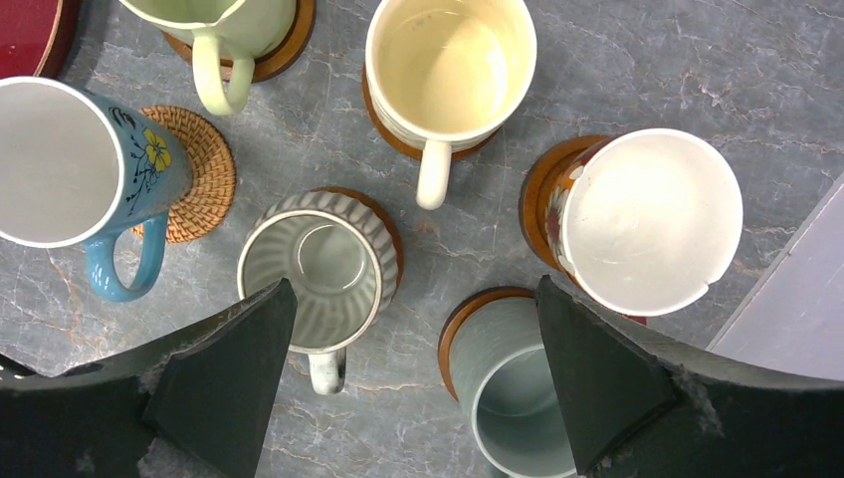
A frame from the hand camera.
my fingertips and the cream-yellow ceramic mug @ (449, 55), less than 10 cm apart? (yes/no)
no
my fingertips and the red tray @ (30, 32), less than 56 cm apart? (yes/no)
yes
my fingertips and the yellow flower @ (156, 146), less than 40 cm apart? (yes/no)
yes
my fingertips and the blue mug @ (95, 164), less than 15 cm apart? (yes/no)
no
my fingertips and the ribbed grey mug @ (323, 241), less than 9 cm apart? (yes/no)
no
